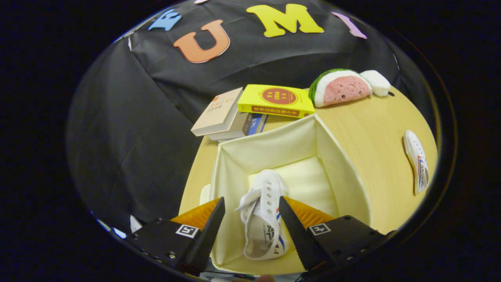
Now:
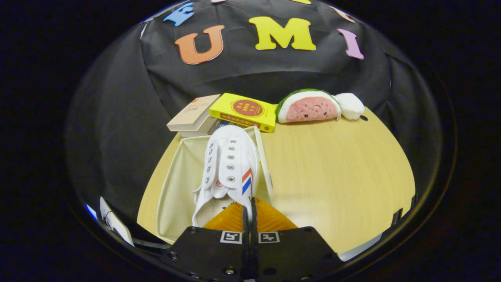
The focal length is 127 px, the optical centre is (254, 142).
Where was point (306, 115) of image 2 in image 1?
[343, 95]
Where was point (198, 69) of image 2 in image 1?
[209, 67]
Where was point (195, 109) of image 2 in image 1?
[220, 107]
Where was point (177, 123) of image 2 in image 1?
[202, 126]
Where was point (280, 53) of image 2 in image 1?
[291, 38]
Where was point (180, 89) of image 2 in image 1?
[194, 90]
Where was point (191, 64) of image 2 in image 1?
[199, 63]
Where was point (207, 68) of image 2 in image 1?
[218, 64]
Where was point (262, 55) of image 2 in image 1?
[273, 42]
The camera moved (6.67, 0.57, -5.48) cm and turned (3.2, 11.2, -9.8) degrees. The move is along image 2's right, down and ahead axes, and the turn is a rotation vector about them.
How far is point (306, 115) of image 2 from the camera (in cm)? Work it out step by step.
Match in image 1: (343, 95)
Lens distortion: too large to triangulate
Depth by eye ≈ 46.6 cm
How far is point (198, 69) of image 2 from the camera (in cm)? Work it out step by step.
Match in image 1: (209, 67)
Lens distortion: too large to triangulate
Depth by eye ≈ 59.1 cm
